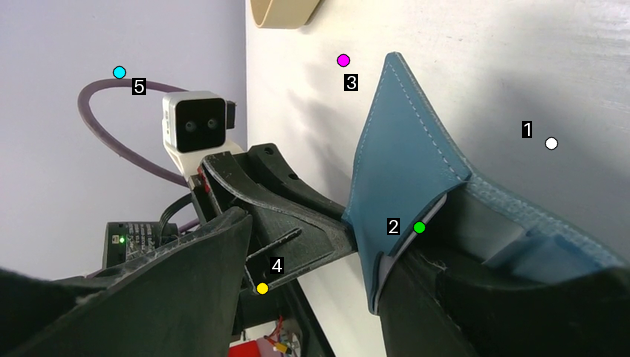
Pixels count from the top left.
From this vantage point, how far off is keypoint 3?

Somewhere near 24.2 centimetres.

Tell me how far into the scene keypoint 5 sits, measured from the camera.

53.6 centimetres from the camera.

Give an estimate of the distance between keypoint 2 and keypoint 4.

It comes to 14.0 centimetres.

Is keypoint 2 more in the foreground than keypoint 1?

yes

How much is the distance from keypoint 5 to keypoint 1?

Approximately 61.2 centimetres.

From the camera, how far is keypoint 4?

Roughly 20.1 centimetres.

